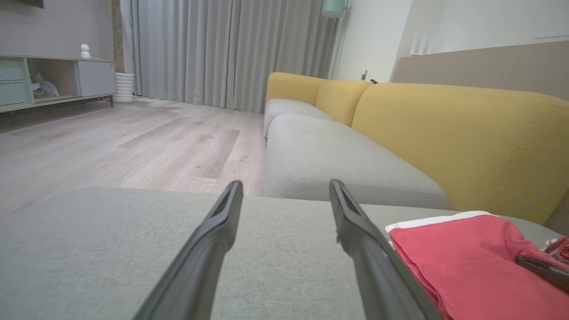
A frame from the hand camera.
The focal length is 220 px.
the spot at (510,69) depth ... 85 cm.
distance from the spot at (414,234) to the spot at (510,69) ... 108 cm.
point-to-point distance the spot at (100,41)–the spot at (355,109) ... 289 cm.
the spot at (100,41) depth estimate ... 235 cm.
